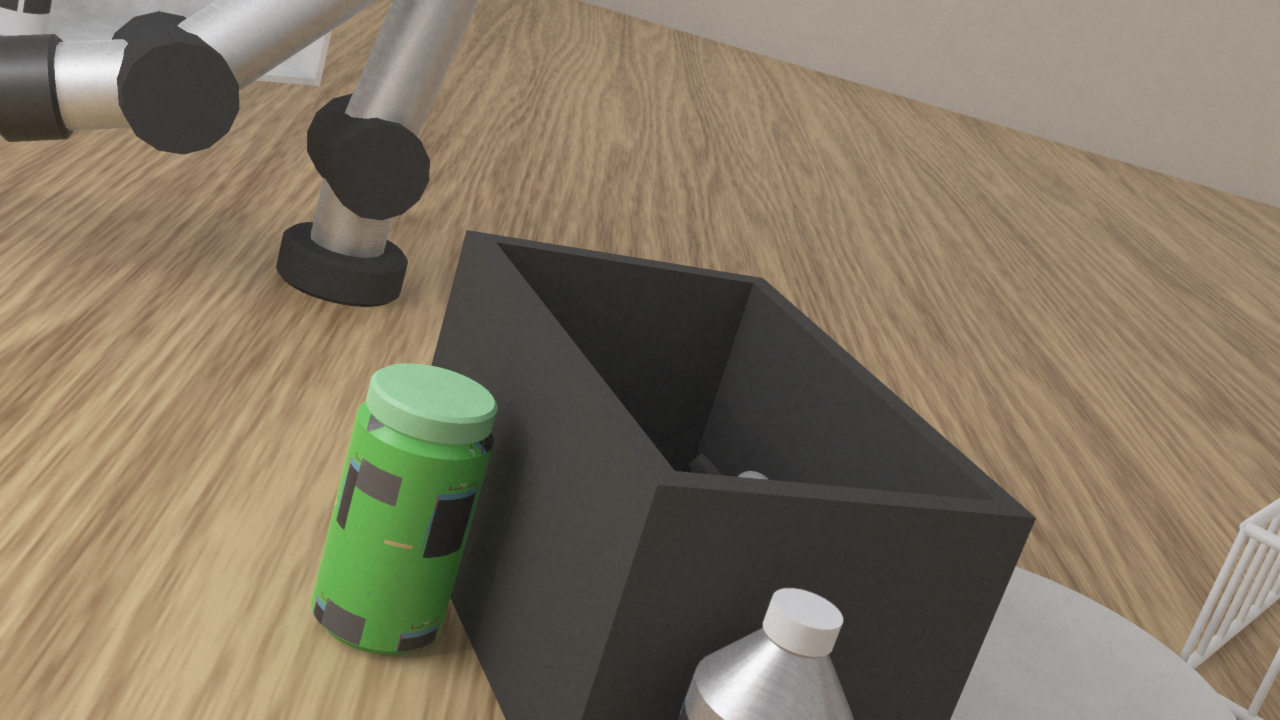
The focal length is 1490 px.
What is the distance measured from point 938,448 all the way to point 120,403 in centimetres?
49.6

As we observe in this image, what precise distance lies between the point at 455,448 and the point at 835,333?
830 mm

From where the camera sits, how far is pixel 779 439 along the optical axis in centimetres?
88.3

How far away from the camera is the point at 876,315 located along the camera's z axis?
159.3cm

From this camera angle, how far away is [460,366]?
0.84 m

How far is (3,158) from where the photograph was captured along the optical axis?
1261 millimetres

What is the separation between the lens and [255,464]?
0.89 m

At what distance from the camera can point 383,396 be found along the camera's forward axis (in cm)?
70.5

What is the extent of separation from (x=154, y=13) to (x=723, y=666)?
0.68m

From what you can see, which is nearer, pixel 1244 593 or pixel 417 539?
pixel 417 539

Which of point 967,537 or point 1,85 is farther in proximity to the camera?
point 1,85

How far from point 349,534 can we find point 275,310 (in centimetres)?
43.8

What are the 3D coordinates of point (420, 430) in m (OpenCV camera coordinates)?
(-0.103, 0.033, 0.700)

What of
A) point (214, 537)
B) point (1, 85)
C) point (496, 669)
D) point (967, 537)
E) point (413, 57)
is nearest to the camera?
point (967, 537)

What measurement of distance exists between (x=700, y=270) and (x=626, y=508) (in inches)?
12.43

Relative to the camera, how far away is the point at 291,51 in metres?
1.05

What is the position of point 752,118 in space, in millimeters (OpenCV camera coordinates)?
(188, -405, 2504)

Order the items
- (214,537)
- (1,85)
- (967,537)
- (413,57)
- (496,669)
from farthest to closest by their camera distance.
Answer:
(413,57), (1,85), (214,537), (496,669), (967,537)

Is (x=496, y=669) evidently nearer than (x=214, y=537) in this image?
Yes

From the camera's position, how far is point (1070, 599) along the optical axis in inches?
39.50

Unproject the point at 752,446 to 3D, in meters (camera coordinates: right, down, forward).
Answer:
(0.068, 0.053, 0.910)

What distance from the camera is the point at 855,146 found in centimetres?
254.1

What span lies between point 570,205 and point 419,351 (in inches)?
21.71
